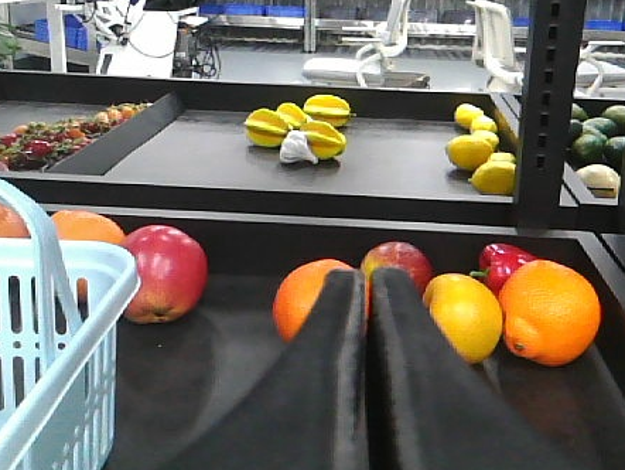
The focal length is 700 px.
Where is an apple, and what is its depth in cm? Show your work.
Pixel: (164, 271)
Endpoints: (163, 226), (169, 320)
Size in pixels = sqrt((169 - 163)^2 + (320 - 226)^2) = 94 px
Physical size: about 9.4 cm
Distance from the camera = focal length * physical size / size in pixels = 700 * 9.4 / 94 = 70.0 cm
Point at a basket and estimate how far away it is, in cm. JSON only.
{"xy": [2, 309], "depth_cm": 52.3}
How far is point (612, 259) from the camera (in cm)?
77.6
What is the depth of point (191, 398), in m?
0.605
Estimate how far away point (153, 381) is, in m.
0.625
